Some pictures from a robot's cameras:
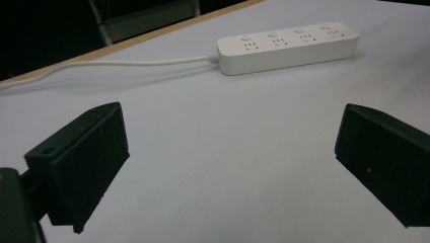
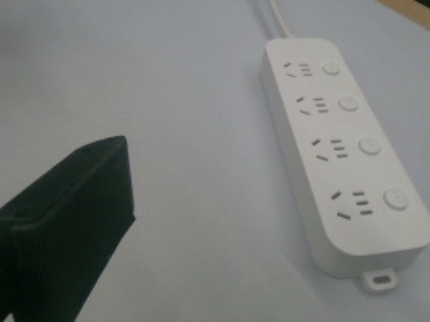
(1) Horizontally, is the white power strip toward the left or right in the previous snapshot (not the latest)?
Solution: right
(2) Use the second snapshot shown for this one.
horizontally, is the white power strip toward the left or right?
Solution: right
